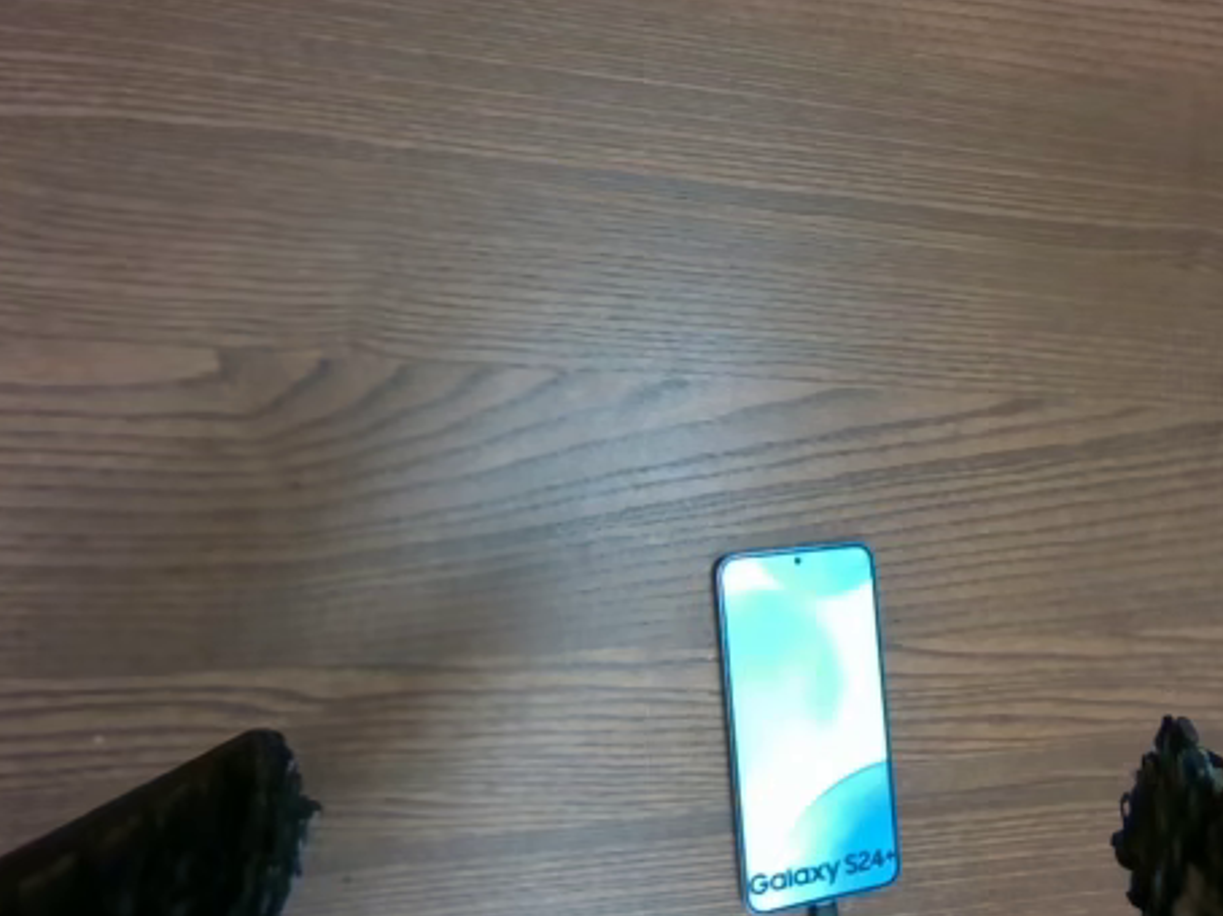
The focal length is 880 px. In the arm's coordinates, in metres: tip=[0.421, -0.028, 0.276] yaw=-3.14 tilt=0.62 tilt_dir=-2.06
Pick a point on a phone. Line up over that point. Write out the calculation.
Phone: pixel (798, 602)
Where the gripper would land: (510, 606)
Gap right in the image ≈ 0.126 m
Gap up in the image ≈ 0.001 m
Image right, in the arm's axes = (cos(yaw), sin(yaw)) = (cos(-3.14), sin(-3.14)) = (-1.000, -0.002)
Image up, in the arm's axes = (-sin(yaw), cos(yaw)) = (0.002, -1.000)
Move = gap right × image right + gap up × image up = 0.126 × (-1.000, -0.002) + 0.001 × (0.002, -1.000) = (-0.126, -0.001) m
Target = tip + move = (0.421, -0.028) + (-0.126, -0.001) = (0.295, -0.029) m
Length of the move = √((-0.126)² + (-0.001)²) = 0.126 m
Lined up before moving (within 0.02 m)? 0.126 ≥ 0.02, so no
